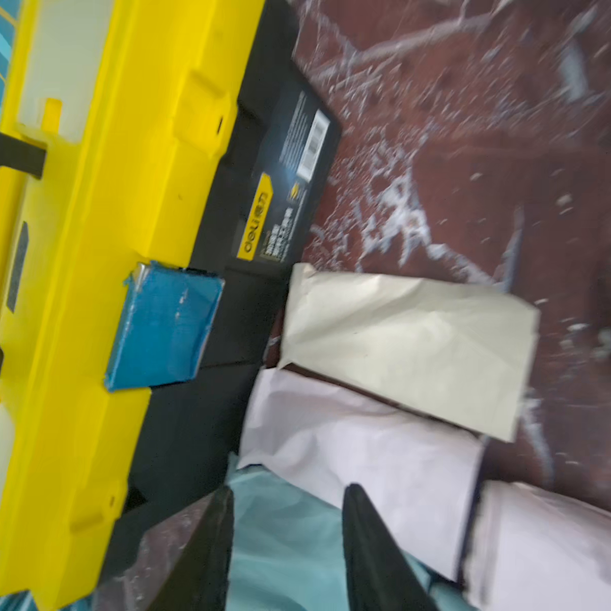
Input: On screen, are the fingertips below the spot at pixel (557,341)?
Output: yes
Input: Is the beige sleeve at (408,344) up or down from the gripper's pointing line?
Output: down
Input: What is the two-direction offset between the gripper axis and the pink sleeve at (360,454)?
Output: 49 millimetres right / 100 millimetres down
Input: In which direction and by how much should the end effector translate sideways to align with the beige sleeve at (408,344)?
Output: 79 millimetres right
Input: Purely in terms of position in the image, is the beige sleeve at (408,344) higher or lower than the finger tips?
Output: higher
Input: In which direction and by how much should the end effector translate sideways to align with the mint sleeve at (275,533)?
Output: 9 millimetres left
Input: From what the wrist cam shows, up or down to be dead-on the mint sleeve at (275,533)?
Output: down
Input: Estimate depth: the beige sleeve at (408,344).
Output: around 222 millimetres
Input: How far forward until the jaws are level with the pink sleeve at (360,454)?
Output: around 100 millimetres
